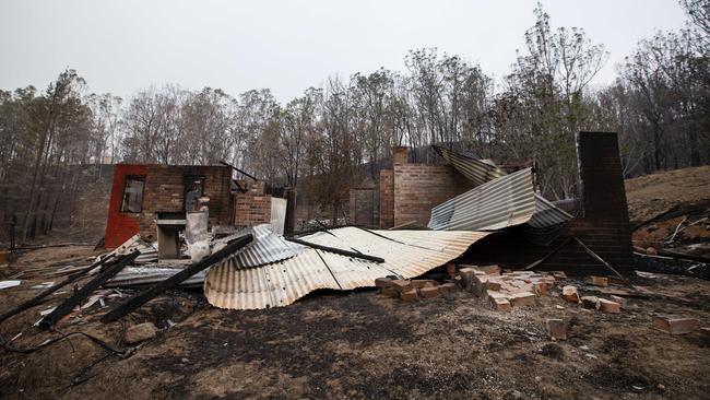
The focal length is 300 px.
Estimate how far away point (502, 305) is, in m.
2.65
